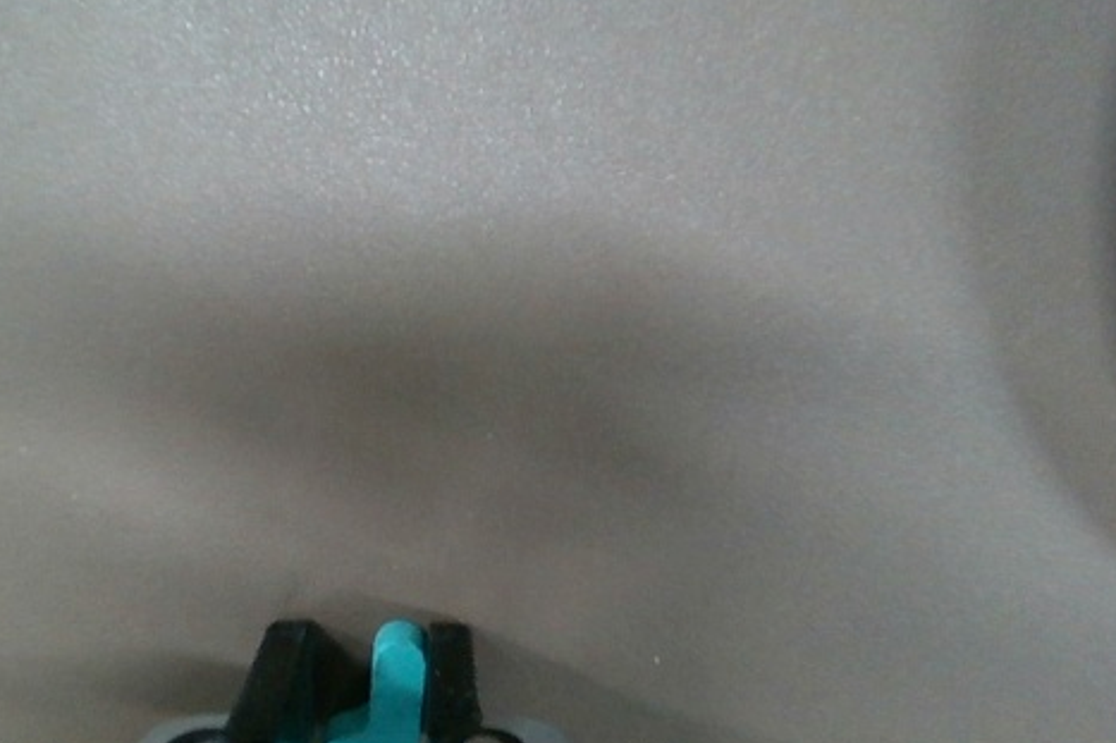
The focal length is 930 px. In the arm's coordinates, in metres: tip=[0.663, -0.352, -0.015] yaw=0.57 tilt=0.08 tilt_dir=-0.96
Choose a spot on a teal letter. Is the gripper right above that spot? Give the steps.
Teal letter: at (381, 705)
Going straight down, the gripper lands at: (369, 678)
Error right in the picture: about 0.003 m
Error up in the picture: about 0.004 m
Picture right, in the arm's axes = (cos(yaw), sin(yaw)) = (cos(0.57), sin(0.57)) = (0.842, 0.540)
Picture up, in the arm's axes = (-sin(yaw), cos(yaw)) = (-0.540, 0.842)
Move = error right * picture right + error up * picture up = 0.003 * (0.842, 0.540) + 0.004 * (-0.540, 0.842) = (0.000, 0.005) m
New position = tip + move = (0.663, -0.352) + (0.000, 0.005) = (0.663, -0.347) m
Length of the move = sqrt(0.000^2 + 0.005^2) = 0.005 m
Lined up (within 0.02 m)? 0.005 < 0.02, so yes
